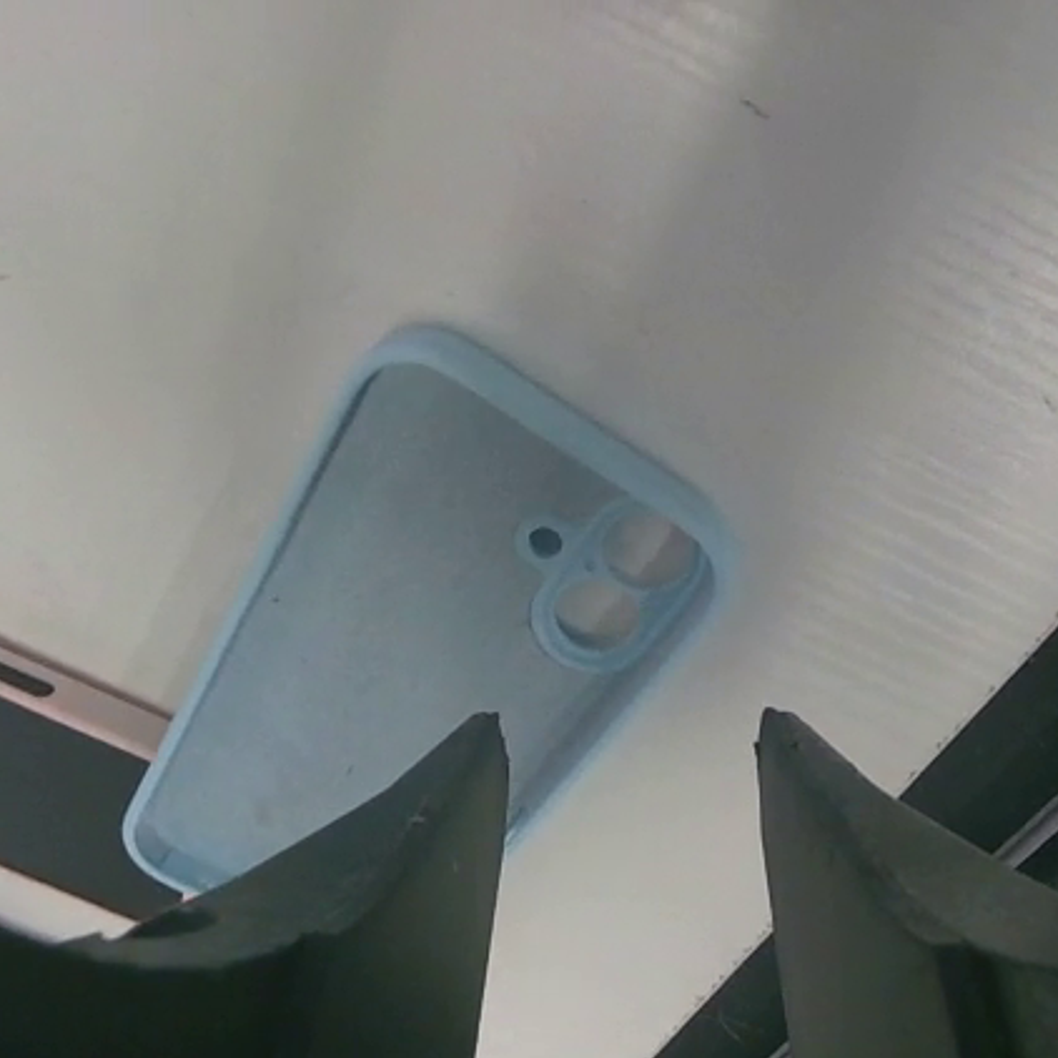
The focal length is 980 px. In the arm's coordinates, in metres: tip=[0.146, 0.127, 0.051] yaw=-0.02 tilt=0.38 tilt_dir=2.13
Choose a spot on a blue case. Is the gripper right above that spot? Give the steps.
Blue case: at (480, 552)
Spot straight below the gripper: (683, 585)
Gap right in the image ~ -0.040 m
Gap up in the image ~ 0.003 m
Image right, in the arm's axes = (cos(yaw), sin(yaw)) = (cos(-0.02), sin(-0.02)) = (1.000, -0.020)
Image up, in the arm's axes = (-sin(yaw), cos(yaw)) = (0.020, 1.000)
Move = gap right * image right + gap up * image up = -0.040 * (1.000, -0.020) + 0.003 * (0.020, 1.000) = (-0.040, 0.004) m
Goal = tip + move = (0.146, 0.127) + (-0.040, 0.004) = (0.106, 0.131) m
Distance to move = sqrt((-0.040)**2 + 0.004**2) = 0.040 m
Lined up (within 0.02 m)? 0.040 >= 0.02, so no
